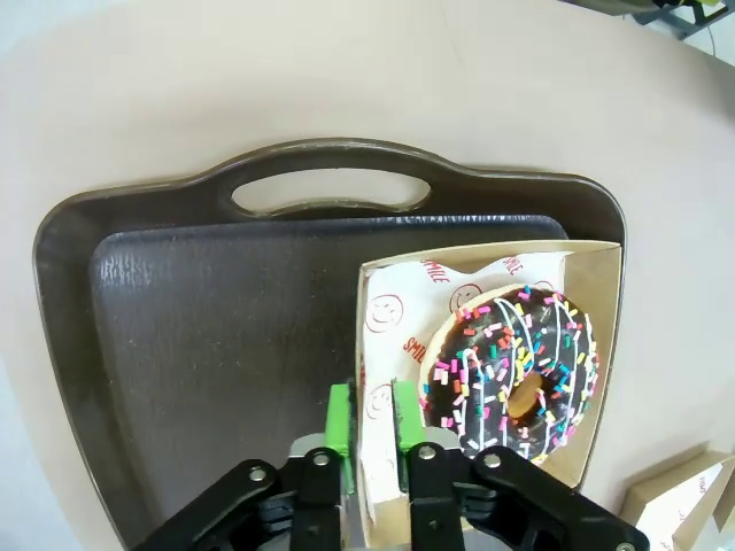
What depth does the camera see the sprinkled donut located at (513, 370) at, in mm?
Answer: Approximately 159 mm.
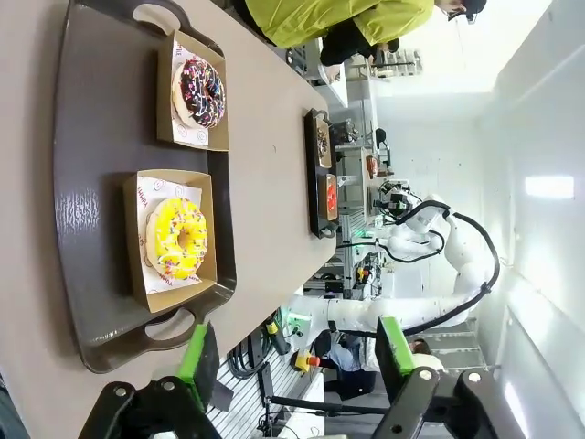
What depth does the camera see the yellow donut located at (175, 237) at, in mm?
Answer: Approximately 348 mm.
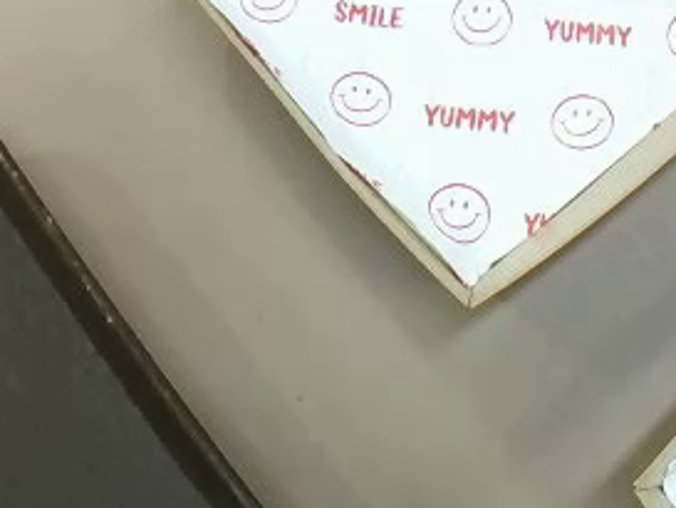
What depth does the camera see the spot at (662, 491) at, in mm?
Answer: Approximately 225 mm.
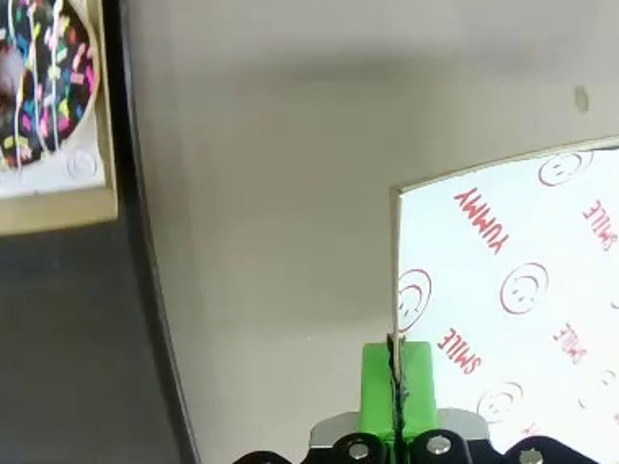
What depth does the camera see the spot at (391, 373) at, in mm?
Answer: Approximately 132 mm.
